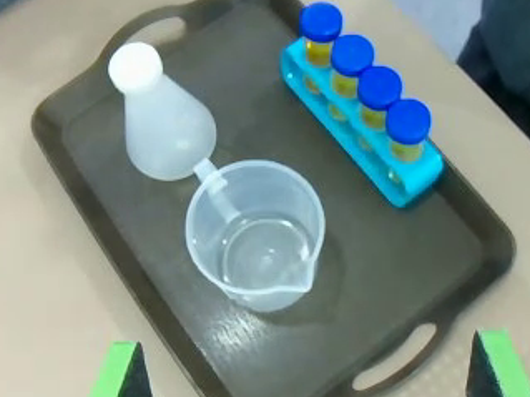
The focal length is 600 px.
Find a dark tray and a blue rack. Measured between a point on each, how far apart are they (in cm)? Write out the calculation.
Dark tray: pixel (401, 271), depth ≈ 50.7 cm
Blue rack: pixel (401, 180), depth ≈ 48.3 cm
Gap in the image plane ≈ 7.8 cm
Depth gap = 50.7 − 48.3 = 2.4 cm
Distance = √(gap in the image plane² + depth gap²) = √(7.8² + 2.4²) = 8.2 cm
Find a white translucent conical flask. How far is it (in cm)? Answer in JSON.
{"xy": [171, 133], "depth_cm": 48.9}
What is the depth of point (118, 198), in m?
0.536
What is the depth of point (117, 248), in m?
0.506
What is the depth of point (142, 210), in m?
0.531
